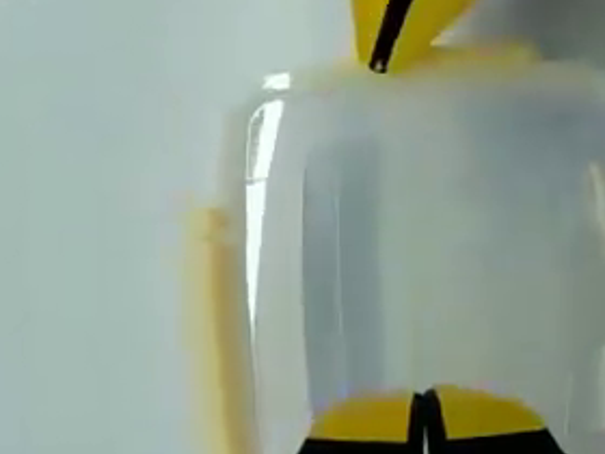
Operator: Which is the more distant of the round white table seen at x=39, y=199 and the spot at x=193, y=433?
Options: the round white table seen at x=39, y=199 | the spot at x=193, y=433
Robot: the round white table seen at x=39, y=199
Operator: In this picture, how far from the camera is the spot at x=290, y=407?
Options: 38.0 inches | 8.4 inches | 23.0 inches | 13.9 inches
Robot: 8.4 inches
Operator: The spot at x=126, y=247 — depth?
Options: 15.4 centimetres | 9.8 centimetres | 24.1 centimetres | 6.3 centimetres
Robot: 24.1 centimetres
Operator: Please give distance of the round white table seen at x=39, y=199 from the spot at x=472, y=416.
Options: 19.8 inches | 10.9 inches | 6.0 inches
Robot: 10.9 inches
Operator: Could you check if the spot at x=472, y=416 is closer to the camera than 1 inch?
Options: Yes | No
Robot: No
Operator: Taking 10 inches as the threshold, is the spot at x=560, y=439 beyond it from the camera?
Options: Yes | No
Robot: No
